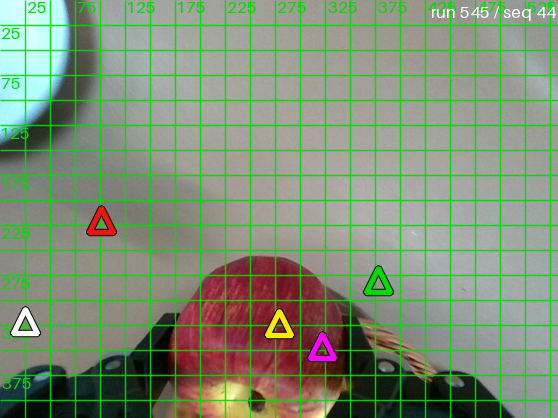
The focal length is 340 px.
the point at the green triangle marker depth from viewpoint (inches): 13.3
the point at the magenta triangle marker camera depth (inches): 4.7
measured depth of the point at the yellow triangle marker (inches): 4.6
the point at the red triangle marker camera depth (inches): 12.1
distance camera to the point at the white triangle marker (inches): 12.4
